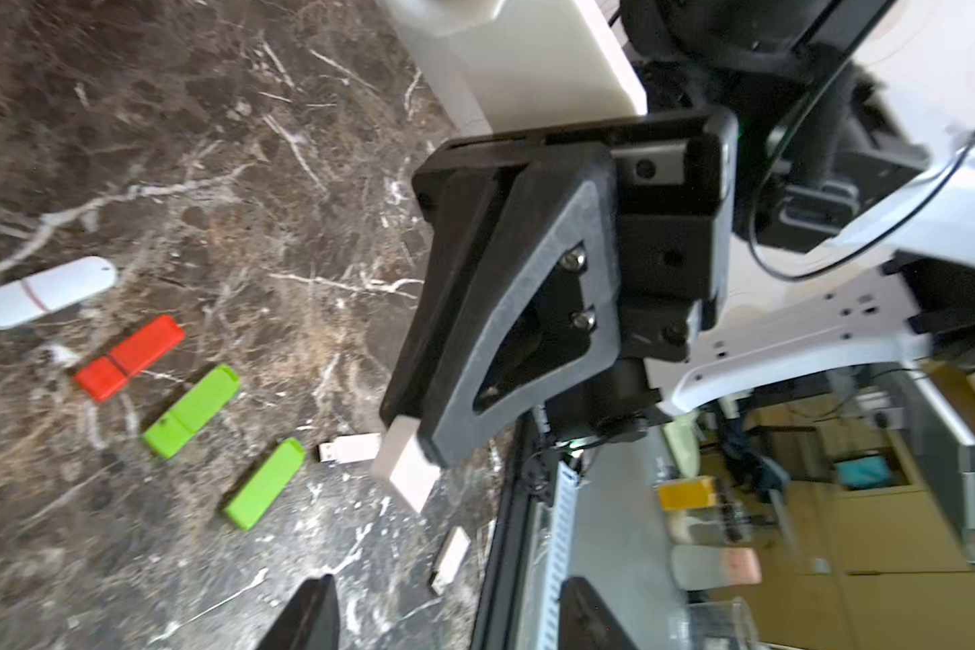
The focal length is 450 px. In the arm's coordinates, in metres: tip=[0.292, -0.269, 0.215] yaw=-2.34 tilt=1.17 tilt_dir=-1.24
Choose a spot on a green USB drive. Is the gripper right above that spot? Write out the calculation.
Green USB drive: at (214, 391)
Where the gripper would land: (136, 605)
Error right in the image ≈ 0.009 m
Error up in the image ≈ 0.106 m
Image right, in the arm's axes = (cos(yaw), sin(yaw)) = (cos(-2.34), sin(-2.34)) = (-0.696, -0.718)
Image up, in the arm's axes = (-sin(yaw), cos(yaw)) = (0.718, -0.696)
Move = error right * image right + error up * image up = 0.009 * (-0.696, -0.718) + 0.106 * (0.718, -0.696) = (0.070, -0.080) m
Target = tip + move = (0.292, -0.269) + (0.070, -0.080) = (0.362, -0.349) m
Length of the move = sqrt(0.070^2 + (-0.080)^2) = 0.106 m
Lined up (within 0.02 m)? 0.106 >= 0.02, so no
